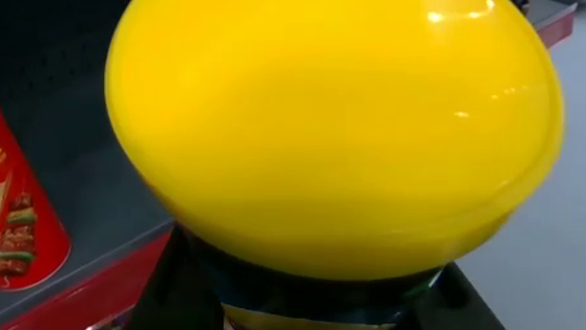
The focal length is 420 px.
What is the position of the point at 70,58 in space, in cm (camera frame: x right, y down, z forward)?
(-27.4, -13.1, 50.2)

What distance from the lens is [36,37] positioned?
470 millimetres

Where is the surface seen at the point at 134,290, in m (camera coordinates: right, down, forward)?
(-0.124, 0.099, 0.311)

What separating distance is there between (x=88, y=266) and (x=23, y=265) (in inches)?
1.74

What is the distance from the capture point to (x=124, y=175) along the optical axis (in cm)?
38.1

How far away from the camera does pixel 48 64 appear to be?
48.9 centimetres

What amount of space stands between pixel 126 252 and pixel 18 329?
88 millimetres

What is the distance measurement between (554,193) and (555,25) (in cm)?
120.1

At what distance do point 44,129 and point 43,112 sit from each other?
38mm

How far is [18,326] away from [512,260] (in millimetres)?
1489

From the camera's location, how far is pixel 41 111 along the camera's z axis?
0.466 meters

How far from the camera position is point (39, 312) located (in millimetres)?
274

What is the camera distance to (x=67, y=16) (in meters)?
0.483

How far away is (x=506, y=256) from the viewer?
1432mm

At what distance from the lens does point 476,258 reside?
1.401 metres

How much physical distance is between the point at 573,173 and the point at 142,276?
1.882 metres

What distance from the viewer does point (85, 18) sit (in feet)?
1.635

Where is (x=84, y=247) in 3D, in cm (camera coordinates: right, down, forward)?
(-16.6, 6.6, 31.6)
